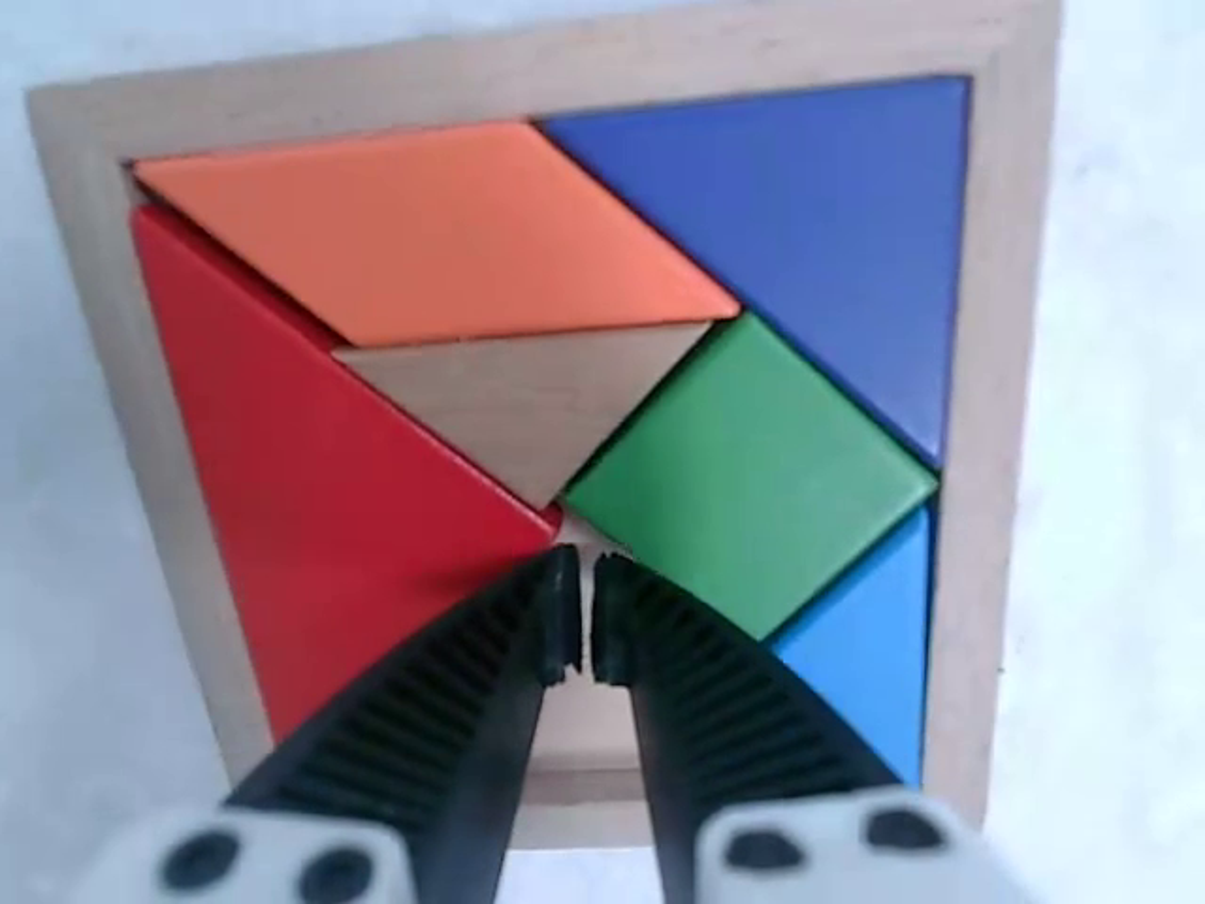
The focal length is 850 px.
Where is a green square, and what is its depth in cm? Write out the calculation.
Pixel: (754, 473)
Edge pixels: (650, 399), (840, 571)
Apparent size = sqrt((840 - 650)^2 + (571 - 399)^2) = 256 px
Real size ≈ 3.5 cm
Depth = focal length * real size / apparent size = 850 * 3.5 / 256 = 11.6 cm
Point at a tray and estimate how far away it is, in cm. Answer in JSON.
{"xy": [1012, 377], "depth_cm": 10.6}
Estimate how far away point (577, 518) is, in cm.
12.1
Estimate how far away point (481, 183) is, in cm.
10.0
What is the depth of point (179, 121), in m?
0.10
